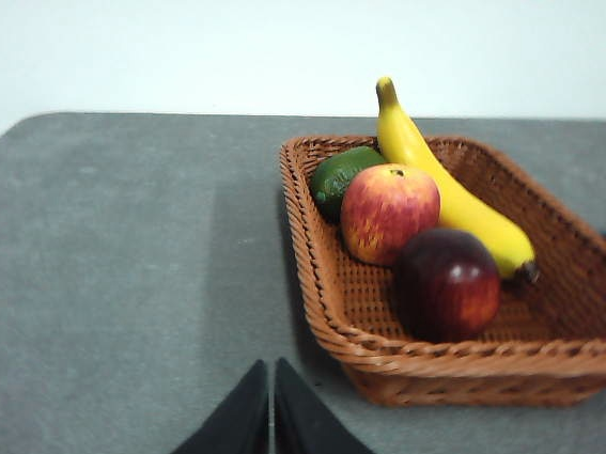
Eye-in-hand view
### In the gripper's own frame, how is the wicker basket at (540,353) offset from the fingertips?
Right 11.7 centimetres, down 4.4 centimetres, forward 8.2 centimetres

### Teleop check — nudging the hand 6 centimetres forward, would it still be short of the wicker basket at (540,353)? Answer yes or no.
Yes

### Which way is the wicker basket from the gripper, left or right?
Right

